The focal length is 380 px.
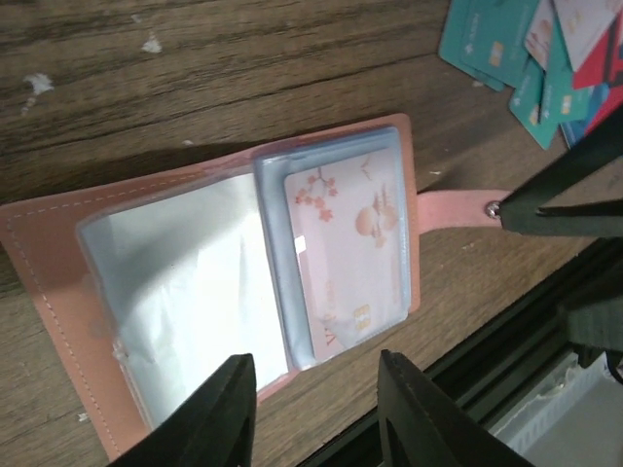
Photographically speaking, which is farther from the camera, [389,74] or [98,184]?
[389,74]

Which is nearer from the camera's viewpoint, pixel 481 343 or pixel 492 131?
pixel 492 131

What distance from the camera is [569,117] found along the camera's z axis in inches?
9.72

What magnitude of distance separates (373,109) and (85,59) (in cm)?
10.8

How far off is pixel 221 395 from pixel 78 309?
0.081m

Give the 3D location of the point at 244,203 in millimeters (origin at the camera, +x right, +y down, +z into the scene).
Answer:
(-25, -12, 135)

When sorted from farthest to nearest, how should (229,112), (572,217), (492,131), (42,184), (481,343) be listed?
(481,343) > (492,131) > (572,217) > (229,112) > (42,184)

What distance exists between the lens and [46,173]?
0.110 metres

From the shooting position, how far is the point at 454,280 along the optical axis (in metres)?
0.229

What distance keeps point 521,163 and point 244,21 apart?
188mm

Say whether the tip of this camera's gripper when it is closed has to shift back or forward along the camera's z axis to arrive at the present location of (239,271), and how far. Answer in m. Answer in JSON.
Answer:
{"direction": "forward", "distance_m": 0.044}

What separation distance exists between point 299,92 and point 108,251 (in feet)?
0.288

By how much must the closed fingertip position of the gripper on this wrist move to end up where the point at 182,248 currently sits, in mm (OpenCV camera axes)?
(-44, -31, 29)

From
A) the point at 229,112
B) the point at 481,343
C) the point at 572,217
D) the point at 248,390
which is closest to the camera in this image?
the point at 248,390

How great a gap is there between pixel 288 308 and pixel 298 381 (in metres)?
0.049

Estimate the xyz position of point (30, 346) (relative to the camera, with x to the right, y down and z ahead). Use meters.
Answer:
(-0.091, 0.035, 0.120)

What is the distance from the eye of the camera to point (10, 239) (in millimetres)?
110

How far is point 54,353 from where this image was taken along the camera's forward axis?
0.124 meters

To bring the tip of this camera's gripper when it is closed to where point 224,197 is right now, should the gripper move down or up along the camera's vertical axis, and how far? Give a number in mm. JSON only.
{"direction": "up", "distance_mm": 48}

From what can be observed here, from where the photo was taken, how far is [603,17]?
0.234 metres

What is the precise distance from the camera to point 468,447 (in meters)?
0.053

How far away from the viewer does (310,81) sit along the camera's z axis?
0.147 m

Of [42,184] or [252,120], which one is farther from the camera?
[252,120]

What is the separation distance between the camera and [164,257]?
0.399ft

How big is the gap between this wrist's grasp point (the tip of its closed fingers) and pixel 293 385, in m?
0.096

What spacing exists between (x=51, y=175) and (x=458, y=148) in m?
0.181

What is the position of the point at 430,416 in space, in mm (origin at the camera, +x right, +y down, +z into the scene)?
(18, 29, 61)
